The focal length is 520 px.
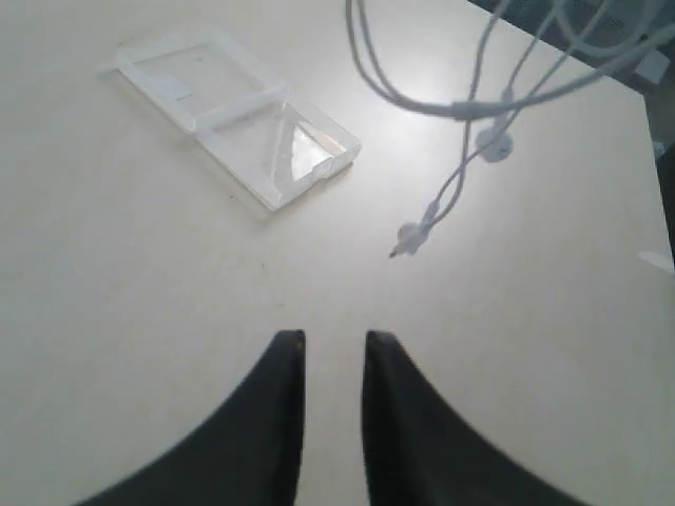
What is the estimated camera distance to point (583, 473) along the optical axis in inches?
12.98

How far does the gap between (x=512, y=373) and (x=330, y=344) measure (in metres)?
0.132

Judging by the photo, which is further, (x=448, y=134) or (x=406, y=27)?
(x=406, y=27)

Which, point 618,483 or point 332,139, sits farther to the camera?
point 332,139

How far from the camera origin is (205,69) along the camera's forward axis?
0.464 metres

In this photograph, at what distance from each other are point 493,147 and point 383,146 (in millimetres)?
135

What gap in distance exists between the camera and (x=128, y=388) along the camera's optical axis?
0.894 ft

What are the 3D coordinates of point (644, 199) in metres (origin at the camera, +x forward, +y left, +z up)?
(0.576, -0.339, 0.033)

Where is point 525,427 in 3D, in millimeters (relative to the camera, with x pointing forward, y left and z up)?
(337, -122, -128)

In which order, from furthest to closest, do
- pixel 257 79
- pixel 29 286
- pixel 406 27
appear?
pixel 406 27, pixel 257 79, pixel 29 286

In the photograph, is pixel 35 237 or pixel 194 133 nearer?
pixel 35 237

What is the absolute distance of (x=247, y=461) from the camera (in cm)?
6.7

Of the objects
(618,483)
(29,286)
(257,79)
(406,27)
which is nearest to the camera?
(29,286)

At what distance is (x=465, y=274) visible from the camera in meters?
0.410

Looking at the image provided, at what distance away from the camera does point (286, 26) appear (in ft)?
1.833

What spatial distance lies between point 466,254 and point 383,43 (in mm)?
305

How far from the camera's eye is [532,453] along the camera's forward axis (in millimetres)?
327

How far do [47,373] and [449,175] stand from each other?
359 mm

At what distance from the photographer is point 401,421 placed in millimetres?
80

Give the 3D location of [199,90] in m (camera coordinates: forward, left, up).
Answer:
(0.442, 0.116, 0.118)

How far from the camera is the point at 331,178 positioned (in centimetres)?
42.9

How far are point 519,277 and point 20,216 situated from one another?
14.23 inches

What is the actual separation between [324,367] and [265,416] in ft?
0.799
